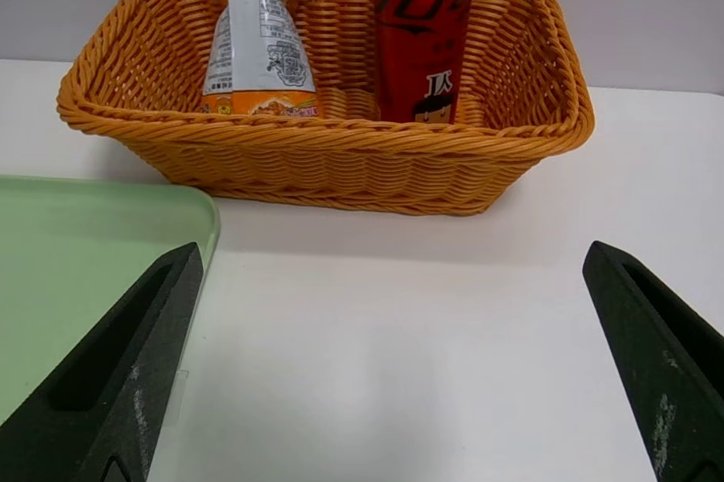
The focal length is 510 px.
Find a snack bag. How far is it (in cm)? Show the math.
Pixel: (259, 74)
Edges: (210, 54), (306, 58)
Size in pixels = √((306 − 210)² + (58 − 54)²) = 96 px
Real size ≈ 5.9 cm
Depth = focal length × real size / size in pixels = 510 × 5.9 / 96 = 31.3 cm
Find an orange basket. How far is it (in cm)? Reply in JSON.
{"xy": [348, 162], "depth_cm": 28.5}
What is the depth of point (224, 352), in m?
0.278
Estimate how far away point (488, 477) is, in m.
0.239
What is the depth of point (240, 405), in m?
0.259
